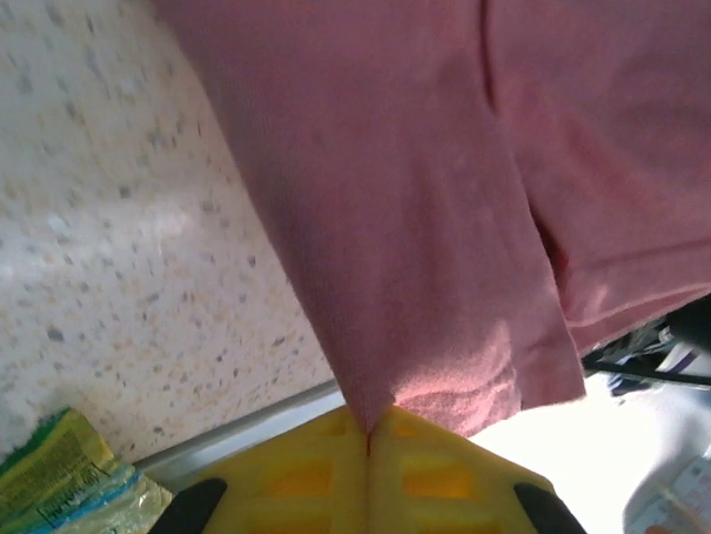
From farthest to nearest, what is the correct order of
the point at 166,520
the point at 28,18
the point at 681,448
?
the point at 681,448, the point at 28,18, the point at 166,520

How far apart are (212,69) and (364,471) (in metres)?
0.102

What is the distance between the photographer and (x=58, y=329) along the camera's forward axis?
0.137 m

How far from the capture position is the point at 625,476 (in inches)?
19.18

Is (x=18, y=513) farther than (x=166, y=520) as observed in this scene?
Yes

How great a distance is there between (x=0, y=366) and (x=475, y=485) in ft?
0.455

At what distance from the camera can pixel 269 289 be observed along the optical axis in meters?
0.166

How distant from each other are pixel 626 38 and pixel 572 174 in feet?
0.194

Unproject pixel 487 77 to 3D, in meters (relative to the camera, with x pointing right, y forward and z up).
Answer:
(0.048, 0.166, 0.070)

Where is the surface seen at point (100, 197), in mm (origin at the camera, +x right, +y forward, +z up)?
(-70, 126, 19)

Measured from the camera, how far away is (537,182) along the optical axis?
0.597ft

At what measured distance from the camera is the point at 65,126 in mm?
115

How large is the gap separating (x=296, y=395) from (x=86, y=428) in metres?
0.080

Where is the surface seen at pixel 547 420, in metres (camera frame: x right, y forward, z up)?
(0.139, 0.329, -0.111)

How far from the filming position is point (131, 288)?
0.142 meters

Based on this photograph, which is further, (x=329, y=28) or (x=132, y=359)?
(x=132, y=359)

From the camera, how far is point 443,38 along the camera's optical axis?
15.1cm

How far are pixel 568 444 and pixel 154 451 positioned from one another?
1.067 feet

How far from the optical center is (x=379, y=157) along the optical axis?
14.7 cm

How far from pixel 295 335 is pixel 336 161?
0.246 feet

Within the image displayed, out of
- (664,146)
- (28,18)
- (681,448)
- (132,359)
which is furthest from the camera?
(681,448)

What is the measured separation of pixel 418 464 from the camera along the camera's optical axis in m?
0.070

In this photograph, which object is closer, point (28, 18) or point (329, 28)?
point (28, 18)
